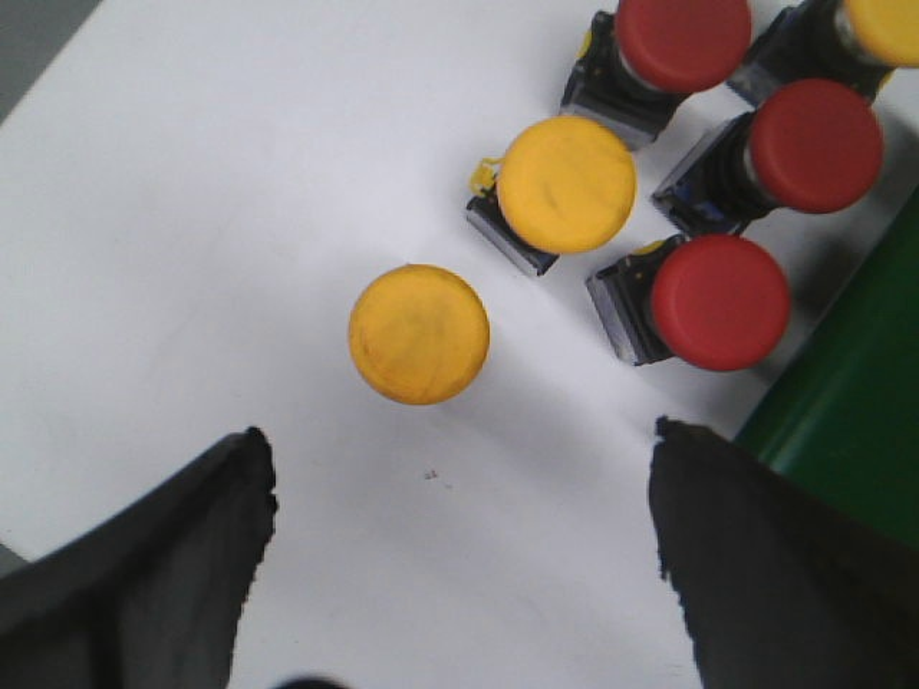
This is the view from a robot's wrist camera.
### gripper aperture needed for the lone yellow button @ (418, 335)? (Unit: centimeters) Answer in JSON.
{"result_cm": 3.9}

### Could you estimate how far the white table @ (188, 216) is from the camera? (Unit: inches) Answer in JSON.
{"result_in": 10.1}

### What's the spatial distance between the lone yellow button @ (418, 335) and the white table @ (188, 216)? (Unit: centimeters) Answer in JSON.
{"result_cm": 11.6}

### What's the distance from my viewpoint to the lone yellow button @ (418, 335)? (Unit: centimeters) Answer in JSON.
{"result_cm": 19.3}

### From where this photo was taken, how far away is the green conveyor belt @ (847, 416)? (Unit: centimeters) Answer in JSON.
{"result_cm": 20.8}

